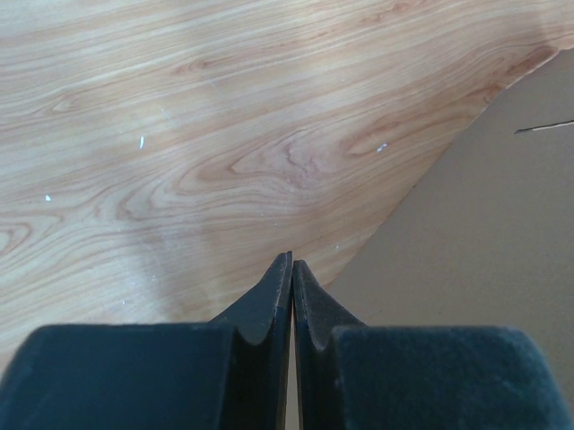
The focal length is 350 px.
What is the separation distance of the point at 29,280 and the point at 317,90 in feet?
0.722

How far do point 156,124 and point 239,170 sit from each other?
0.059 metres

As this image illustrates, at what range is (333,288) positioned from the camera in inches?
9.81

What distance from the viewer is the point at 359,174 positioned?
0.257 meters

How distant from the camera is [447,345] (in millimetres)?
33

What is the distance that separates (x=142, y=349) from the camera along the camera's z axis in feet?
0.108

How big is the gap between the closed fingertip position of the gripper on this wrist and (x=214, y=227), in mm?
101

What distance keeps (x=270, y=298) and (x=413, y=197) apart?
0.191m

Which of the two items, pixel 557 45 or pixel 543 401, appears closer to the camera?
pixel 543 401

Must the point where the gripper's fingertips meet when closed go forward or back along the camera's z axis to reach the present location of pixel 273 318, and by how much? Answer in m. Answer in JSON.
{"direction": "back", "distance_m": 0.068}

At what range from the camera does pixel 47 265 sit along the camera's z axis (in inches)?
8.36

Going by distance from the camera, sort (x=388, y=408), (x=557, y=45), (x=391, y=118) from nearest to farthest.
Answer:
(x=388, y=408) < (x=391, y=118) < (x=557, y=45)

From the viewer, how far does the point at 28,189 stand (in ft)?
0.672

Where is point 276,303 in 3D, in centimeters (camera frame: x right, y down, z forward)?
(-0.4, 2.2, 9.2)

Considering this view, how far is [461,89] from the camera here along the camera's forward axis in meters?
0.270

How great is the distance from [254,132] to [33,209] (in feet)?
0.466

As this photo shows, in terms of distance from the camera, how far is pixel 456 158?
0.822 feet

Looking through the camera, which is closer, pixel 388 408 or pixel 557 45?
pixel 388 408

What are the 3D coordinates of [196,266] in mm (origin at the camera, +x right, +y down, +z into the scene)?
(-64, 33, 235)

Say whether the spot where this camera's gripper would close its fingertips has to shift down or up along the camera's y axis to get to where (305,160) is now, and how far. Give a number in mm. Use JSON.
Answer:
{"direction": "up", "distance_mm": 59}

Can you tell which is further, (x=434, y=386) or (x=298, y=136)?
(x=298, y=136)

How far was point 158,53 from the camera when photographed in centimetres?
21.4

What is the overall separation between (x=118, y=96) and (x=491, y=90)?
275mm

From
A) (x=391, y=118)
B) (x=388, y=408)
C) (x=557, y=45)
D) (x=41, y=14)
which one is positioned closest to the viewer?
(x=388, y=408)

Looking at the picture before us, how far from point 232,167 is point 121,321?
0.124m

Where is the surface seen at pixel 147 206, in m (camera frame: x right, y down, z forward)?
(-0.093, -0.007, 0.223)

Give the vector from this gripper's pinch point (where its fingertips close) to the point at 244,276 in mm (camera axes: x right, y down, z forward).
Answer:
(-33, 22, 95)
